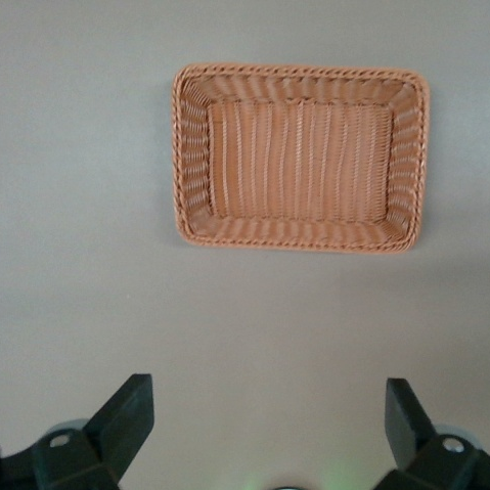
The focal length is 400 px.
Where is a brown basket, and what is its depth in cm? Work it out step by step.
Location: (297, 158)
Opposite edges: (173, 154), (424, 162)
Apparent size = √((424 − 173)² + (162 − 154)²) = 251 px
True size ≈ 34.3 cm
Distance from the camera = focal length × true size / apparent size = 400 × 34.3 / 251 = 54.7 cm
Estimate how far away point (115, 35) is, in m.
0.573
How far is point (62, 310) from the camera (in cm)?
65.4
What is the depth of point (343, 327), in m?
0.646
